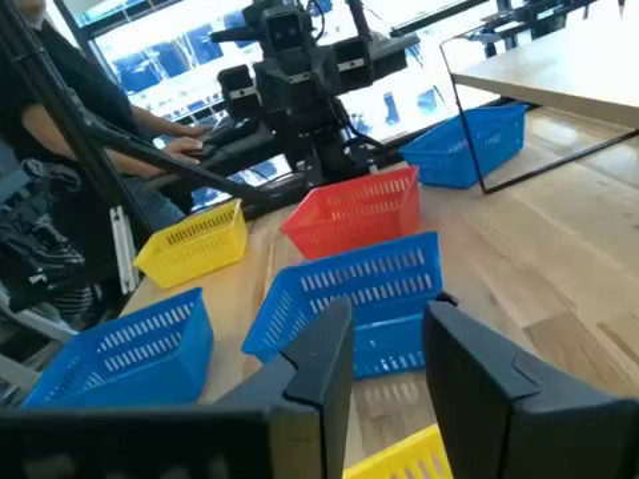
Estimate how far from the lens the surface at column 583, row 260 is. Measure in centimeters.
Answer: 34.0
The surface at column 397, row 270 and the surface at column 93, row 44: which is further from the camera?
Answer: surface at column 93, row 44
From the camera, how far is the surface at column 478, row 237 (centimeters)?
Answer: 43.1
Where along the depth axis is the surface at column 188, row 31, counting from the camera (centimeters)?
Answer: 217.6
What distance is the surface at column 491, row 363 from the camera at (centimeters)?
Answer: 6.9
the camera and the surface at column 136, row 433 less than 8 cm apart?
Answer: Yes
